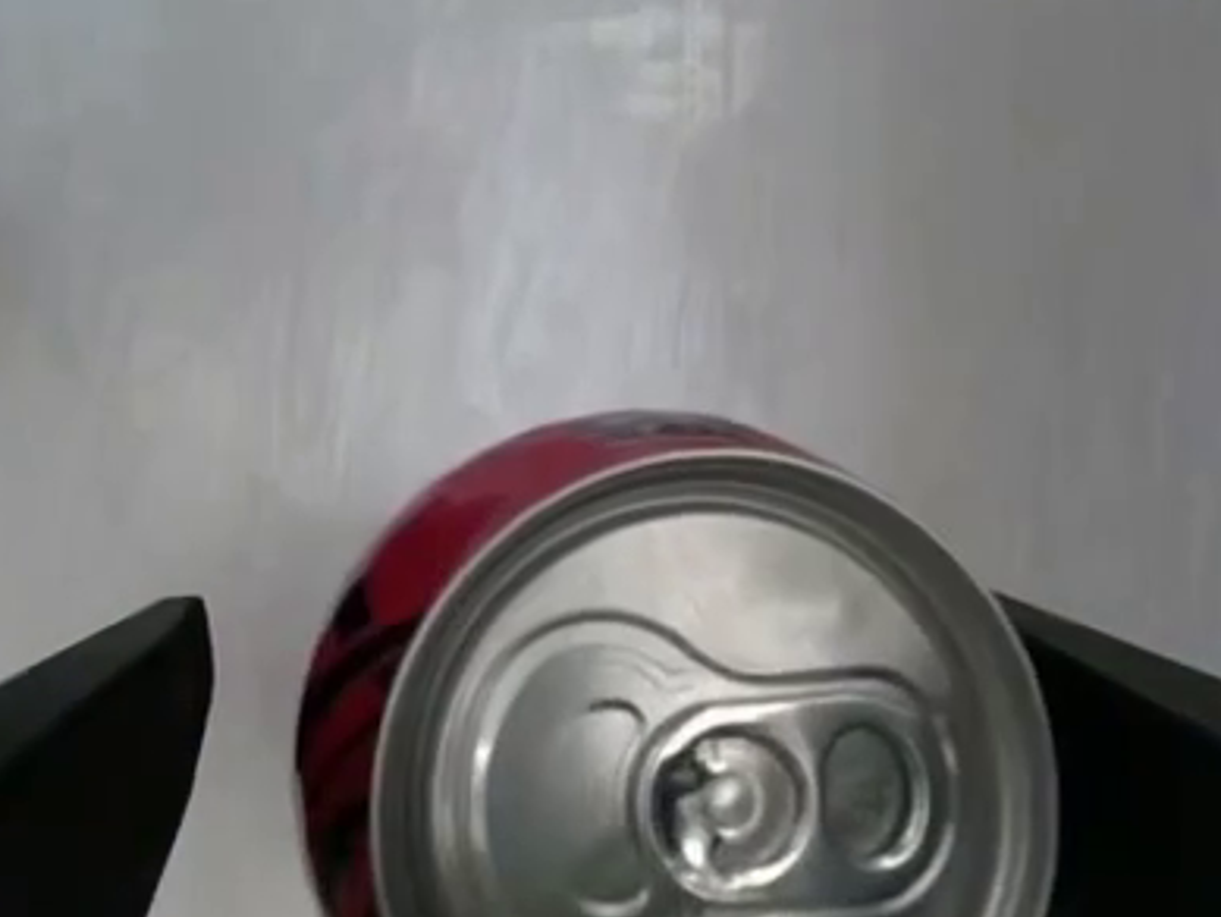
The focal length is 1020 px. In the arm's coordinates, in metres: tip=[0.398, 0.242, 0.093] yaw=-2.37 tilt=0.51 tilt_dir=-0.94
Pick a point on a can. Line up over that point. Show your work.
Can: pixel (679, 805)
Where the gripper would land: (581, 661)
Error right in the image ≈ 0.001 m
Error up in the image ≈ -0.009 m
Image right, in the arm's axes = (cos(yaw), sin(yaw)) = (cos(-2.37), sin(-2.37)) = (-0.717, -0.697)
Image up, in the arm's axes = (-sin(yaw), cos(yaw)) = (0.697, -0.717)
Move = error right * image right + error up * image up = 0.001 * (-0.717, -0.697) + (-0.009) * (0.697, -0.717) = (-0.007, 0.006) m
Goal = tip + move = (0.398, 0.242) + (-0.007, 0.006) = (0.391, 0.248) m
Distance to move = sqrt((-0.007)^2 + 0.006^2) = 0.009 m
Lined up already (within 0.02 m)? 0.009 < 0.02, so yes
